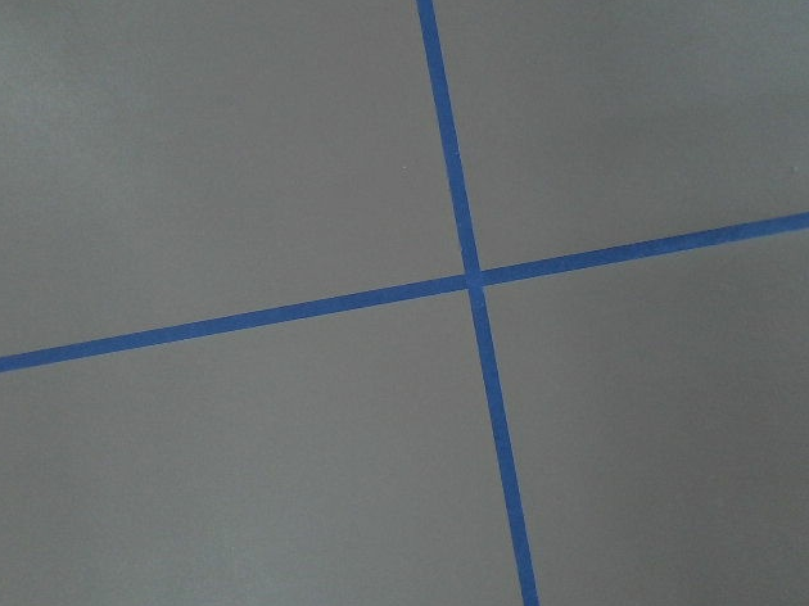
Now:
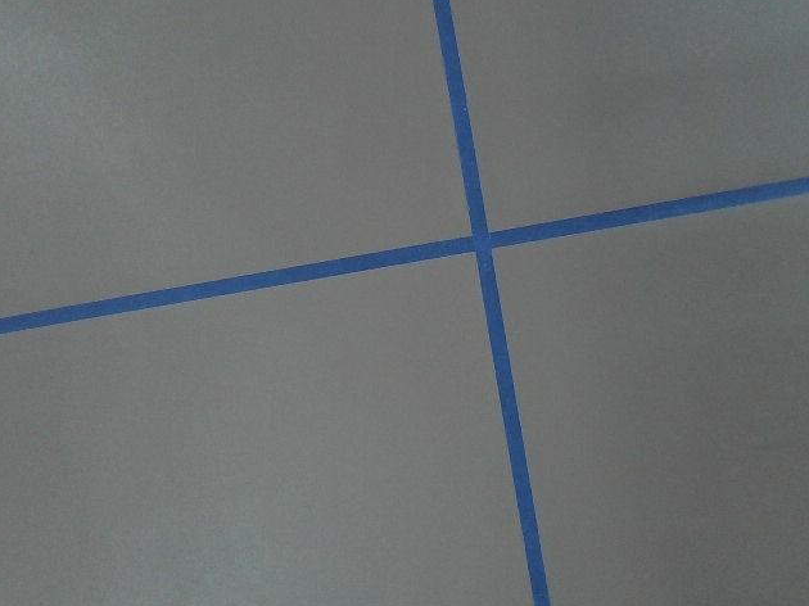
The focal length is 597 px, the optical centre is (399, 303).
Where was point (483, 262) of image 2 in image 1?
[475, 299]
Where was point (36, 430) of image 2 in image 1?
[45, 463]
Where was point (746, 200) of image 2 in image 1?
[727, 239]
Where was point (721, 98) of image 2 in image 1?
[701, 141]
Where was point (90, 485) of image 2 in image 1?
[97, 516]
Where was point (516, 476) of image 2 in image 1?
[510, 506]
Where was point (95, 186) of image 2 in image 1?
[103, 228]
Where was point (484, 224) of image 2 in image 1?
[476, 262]
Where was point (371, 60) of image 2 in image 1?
[367, 107]
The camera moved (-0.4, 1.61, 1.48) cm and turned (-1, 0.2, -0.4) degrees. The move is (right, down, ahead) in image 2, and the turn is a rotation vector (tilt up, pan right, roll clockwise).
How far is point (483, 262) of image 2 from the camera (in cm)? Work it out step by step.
In image 1: (475, 299)
Lens distortion: small
With the camera's turn undone = (475, 299) rotated by (1, -0.2, 0.4) degrees = (473, 289)
Parallax in y = 289 - 262 = 27 px
Pixels from centre = 289 - 303 = -14 px
Depth = (focal length * move down - pixels from centre * move ahead) / parallax = (597 * 1.61 - (-14) * 1.48) / 27 = (961.17 - (-20.72)) / 27 = 981.89 / 27 = 36.4 cm
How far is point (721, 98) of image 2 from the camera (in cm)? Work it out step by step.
In image 1: (701, 141)
Lens distortion: small
With the camera's turn undone = (701, 141) rotated by (1, -0.2, 0.4) degrees = (701, 132)
Parallax in y = 132 - 98 = 34 px
Pixels from centre = 132 - 303 = -171 px
Depth = (focal length * move down - pixels from centre * move ahead) / parallax = (597 * 1.61 - (-171) * 1.48) / 34 = (961.17 - (-253.08)) / 34 = 1214.25 / 34 = 35.7 cm
